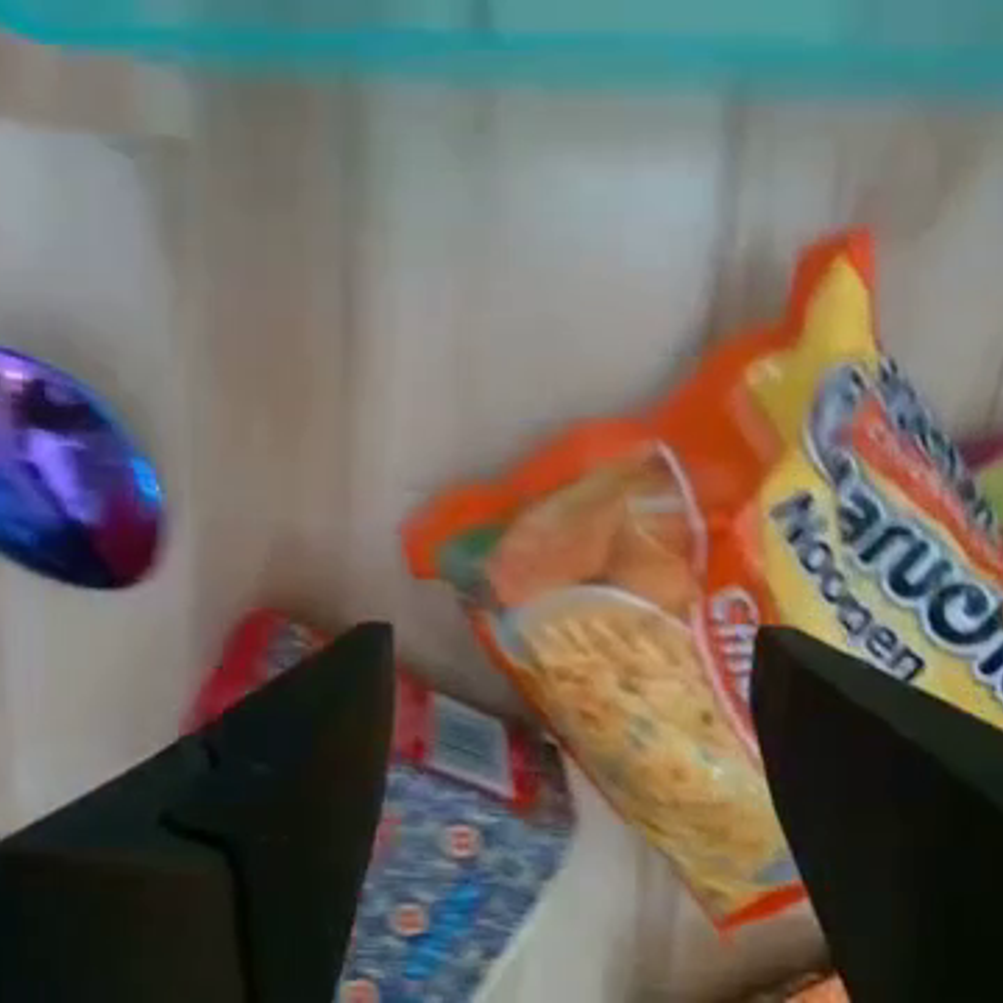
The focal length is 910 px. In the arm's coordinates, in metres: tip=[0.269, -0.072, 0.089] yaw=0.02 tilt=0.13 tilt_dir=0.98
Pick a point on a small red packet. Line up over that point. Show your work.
Small red packet: at (422, 809)
Spot straight below the gripper: (513, 495)
Gap right in the picture ≈ -0.019 m
Gap up in the picture ≈ -0.059 m
Picture right, in the arm's axes = (cos(yaw), sin(yaw)) = (cos(0.02), sin(0.02)) = (1.000, 0.020)
Picture up, in the arm's axes = (-sin(yaw), cos(yaw)) = (-0.020, 1.000)
Move = gap right × picture right + gap up × picture up = -0.019 × (1.000, 0.020) + (-0.059) × (-0.020, 1.000) = (-0.018, -0.059) m
Target = tip + move = (0.269, -0.072) + (-0.018, -0.059) = (0.251, -0.131) m
Length of the move = √((-0.018)² + (-0.059)²) = 0.062 m
Lined up to begin with (within 0.02 m)? 0.062 ≥ 0.02, so no
